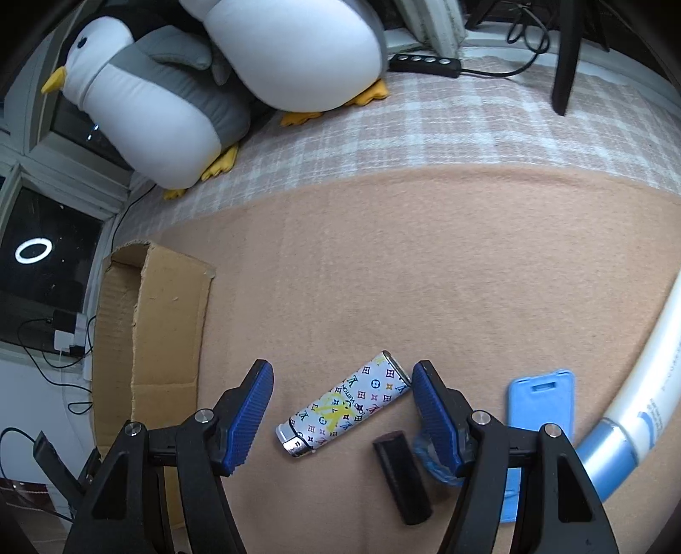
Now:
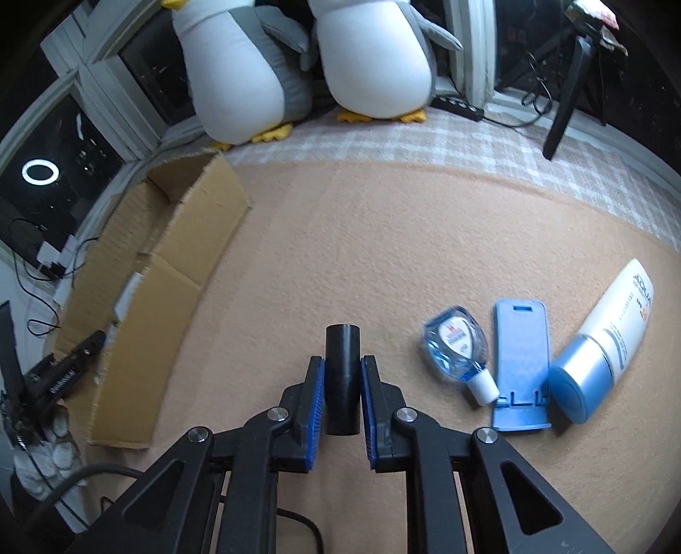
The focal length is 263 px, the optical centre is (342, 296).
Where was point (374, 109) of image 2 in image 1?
[318, 102]
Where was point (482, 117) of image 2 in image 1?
[460, 71]
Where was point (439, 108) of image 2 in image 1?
[401, 71]
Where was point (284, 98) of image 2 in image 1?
[211, 124]
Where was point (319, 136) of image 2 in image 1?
[265, 155]
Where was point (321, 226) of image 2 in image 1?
[286, 299]
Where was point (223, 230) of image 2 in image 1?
[191, 320]
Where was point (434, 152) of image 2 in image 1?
[408, 143]
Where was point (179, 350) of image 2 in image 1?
hidden
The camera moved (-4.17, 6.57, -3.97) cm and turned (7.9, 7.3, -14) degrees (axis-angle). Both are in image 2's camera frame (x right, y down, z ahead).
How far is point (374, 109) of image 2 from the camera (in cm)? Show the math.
Match in image 1: (318, 102)
Lens distortion: too large to triangulate
Depth by eye ≈ 23.0 cm
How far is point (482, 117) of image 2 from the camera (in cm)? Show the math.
Match in image 1: (460, 71)
Lens distortion: too large to triangulate
Depth by eye ≈ 22.0 cm
